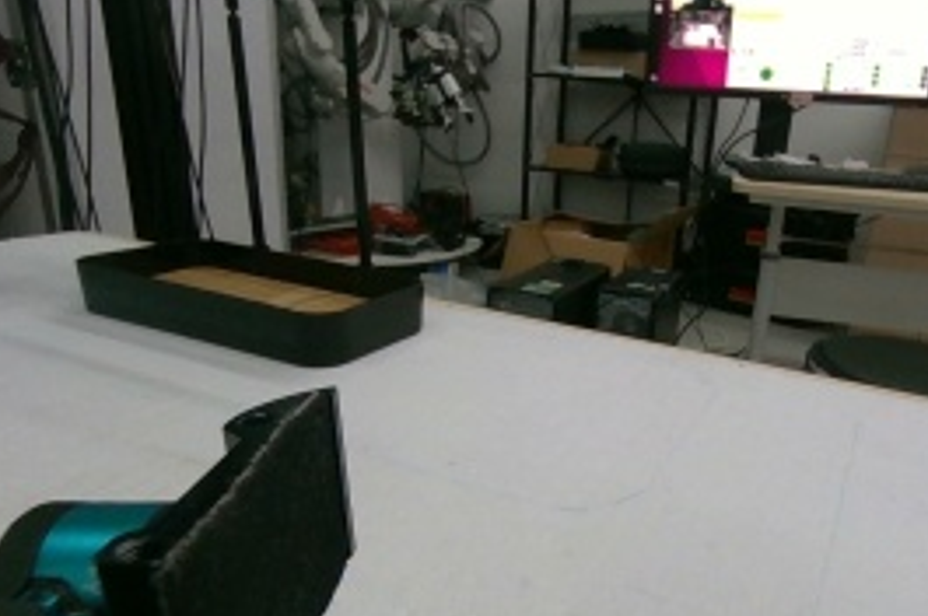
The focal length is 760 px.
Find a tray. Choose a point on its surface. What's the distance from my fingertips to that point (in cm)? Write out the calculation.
Where the fingertips would meet: at (633, 442), depth ≈ 11.2 cm
Tray: at (278, 320), depth ≈ 39.2 cm
Forward = object depth - fingertip depth = 39.2 - 11.2 = 28.0 cm
Right of the fingertips ≈ -16.1 cm
Down from the fingertips ≈ -4.7 cm
Distance = sqrt(forward^2 + right^2 + down^2) = sqrt(28.0^2 + (-16.1)^2 + (-4.7)^2) = 32.6 cm
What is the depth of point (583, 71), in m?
2.968
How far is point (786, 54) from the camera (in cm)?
161.5
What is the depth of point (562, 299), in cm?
170.0
